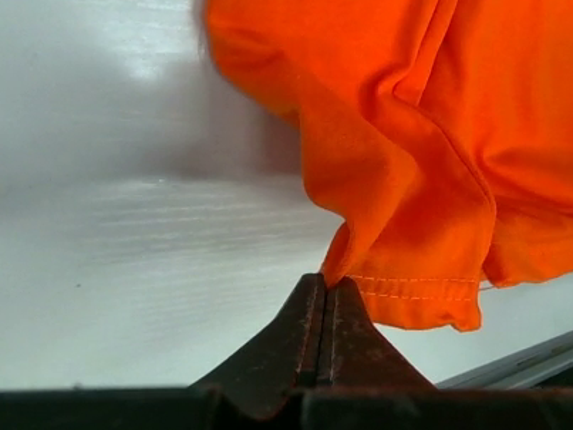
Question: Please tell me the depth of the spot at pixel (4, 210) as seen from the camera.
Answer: 6 in

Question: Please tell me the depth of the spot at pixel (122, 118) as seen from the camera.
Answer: 6 in

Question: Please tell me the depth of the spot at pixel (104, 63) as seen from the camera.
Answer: 6 in

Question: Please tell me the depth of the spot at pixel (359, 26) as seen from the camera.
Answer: 7 in

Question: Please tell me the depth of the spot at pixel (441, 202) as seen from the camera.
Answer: 7 in

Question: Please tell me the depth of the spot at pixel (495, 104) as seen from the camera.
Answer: 9 in

